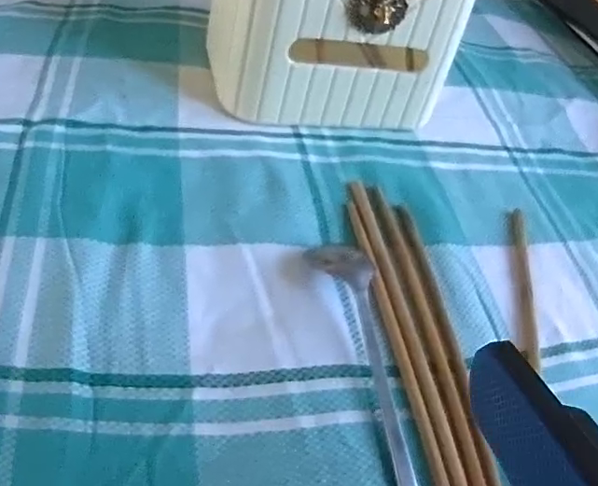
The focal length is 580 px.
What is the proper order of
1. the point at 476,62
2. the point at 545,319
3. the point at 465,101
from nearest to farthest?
the point at 545,319, the point at 465,101, the point at 476,62

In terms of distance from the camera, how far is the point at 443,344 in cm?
28.3

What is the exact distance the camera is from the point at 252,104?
36.5 cm

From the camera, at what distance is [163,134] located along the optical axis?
0.35 metres

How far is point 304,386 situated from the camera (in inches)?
9.81

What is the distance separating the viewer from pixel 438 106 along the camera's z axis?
0.44 metres

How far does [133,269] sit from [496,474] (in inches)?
7.78

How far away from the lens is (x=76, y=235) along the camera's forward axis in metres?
0.28

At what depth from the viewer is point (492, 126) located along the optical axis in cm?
44.2

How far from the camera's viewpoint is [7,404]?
20.9 centimetres

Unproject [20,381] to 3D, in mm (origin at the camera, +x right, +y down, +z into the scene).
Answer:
(-115, 61, 217)

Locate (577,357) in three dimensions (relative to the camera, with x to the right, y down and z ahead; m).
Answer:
(0.159, 0.068, 0.298)

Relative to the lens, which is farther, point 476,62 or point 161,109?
point 476,62

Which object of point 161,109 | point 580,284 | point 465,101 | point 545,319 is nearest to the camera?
point 545,319

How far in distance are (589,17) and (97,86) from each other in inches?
22.96

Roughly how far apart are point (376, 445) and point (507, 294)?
0.13 meters

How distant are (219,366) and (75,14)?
0.34m

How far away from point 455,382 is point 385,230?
0.10 metres

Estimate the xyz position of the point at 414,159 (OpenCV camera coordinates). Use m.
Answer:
(0.080, -0.055, 0.388)

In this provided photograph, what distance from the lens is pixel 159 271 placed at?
27.6 cm

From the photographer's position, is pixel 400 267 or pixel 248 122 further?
pixel 248 122

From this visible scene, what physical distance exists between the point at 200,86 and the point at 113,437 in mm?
261

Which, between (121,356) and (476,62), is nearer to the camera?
(121,356)
